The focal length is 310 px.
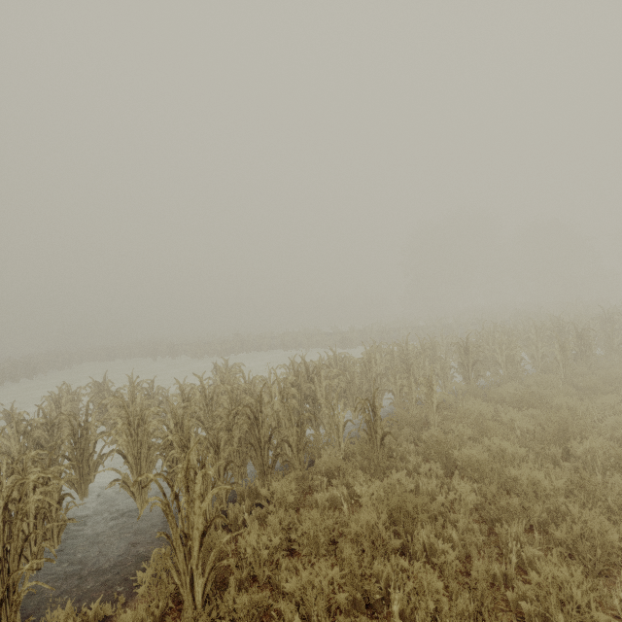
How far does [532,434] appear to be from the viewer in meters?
6.25

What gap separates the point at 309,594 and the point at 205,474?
2117 mm

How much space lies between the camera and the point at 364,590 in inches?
132

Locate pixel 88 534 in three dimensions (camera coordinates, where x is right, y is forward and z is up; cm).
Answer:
(-366, 512, -368)

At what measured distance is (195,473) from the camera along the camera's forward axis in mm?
4469

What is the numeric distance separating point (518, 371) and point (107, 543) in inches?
453

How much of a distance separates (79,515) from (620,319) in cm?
1972

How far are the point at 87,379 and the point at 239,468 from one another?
2434 cm

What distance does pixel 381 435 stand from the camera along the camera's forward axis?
5527 mm

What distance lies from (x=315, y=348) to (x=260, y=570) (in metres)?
23.3

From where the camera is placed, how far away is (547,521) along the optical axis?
411 cm

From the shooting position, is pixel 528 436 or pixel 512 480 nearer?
pixel 512 480

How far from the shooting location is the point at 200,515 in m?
3.40

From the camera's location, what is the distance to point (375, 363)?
32.3 ft

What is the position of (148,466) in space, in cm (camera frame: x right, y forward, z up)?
(-328, 627, -312)

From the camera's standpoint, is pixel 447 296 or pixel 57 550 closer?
pixel 57 550

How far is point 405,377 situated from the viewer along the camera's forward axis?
30.6 ft

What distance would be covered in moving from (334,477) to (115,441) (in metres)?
5.90

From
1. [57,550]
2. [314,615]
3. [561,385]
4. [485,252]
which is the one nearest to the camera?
[314,615]

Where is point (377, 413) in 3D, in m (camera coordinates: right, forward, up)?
(1.19, 5.55, -1.83)

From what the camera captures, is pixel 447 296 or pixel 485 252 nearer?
pixel 485 252

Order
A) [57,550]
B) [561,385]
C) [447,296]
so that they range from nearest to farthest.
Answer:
1. [57,550]
2. [561,385]
3. [447,296]

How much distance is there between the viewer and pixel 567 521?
12.2 feet
